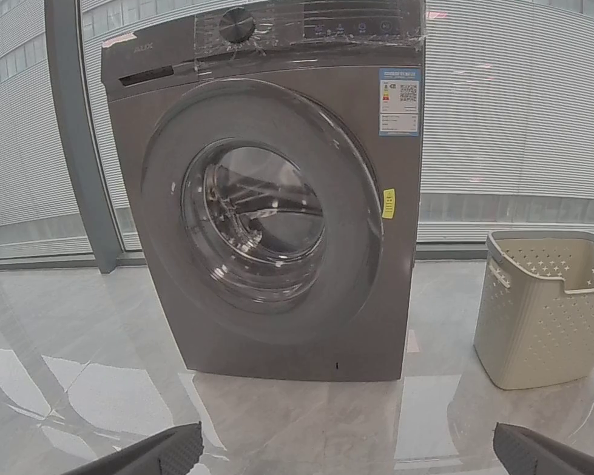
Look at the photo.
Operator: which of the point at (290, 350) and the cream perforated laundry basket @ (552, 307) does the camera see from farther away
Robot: The point at (290, 350) is deeper.
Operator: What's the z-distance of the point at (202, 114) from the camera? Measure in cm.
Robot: 54.1 centimetres or so.
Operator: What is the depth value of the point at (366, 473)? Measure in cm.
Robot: Depth: 51.9 centimetres.
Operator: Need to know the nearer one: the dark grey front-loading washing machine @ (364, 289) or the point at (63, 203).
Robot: Looks like the dark grey front-loading washing machine @ (364, 289).
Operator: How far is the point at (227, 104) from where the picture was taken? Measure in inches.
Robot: 20.4 inches from the camera.
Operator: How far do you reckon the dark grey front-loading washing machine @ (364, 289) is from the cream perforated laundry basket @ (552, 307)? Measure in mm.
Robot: They're about 407 millimetres apart.
